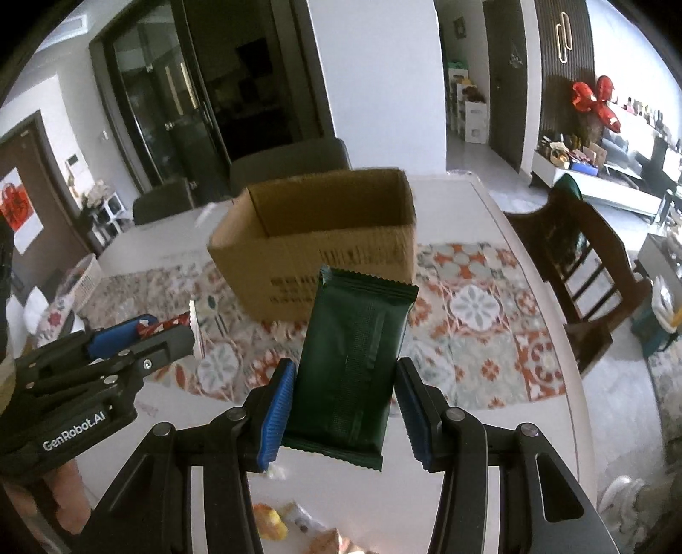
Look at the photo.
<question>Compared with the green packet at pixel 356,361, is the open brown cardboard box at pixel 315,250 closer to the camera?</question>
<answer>Nope.</answer>
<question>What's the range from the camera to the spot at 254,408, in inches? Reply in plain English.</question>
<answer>The z-distance from the camera to the spot at 254,408 is 3.1 in.</answer>
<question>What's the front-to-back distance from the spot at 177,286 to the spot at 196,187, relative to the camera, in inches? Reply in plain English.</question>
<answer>The extra depth of the spot at 196,187 over the spot at 177,286 is 43.2 in.</answer>
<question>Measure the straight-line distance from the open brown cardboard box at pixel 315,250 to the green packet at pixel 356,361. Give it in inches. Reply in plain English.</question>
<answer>Measured point to point, the open brown cardboard box at pixel 315,250 and the green packet at pixel 356,361 are 6.4 in apart.</answer>
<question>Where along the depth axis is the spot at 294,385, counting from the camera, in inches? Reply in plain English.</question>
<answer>The spot at 294,385 sits 4.2 in from the camera.</answer>
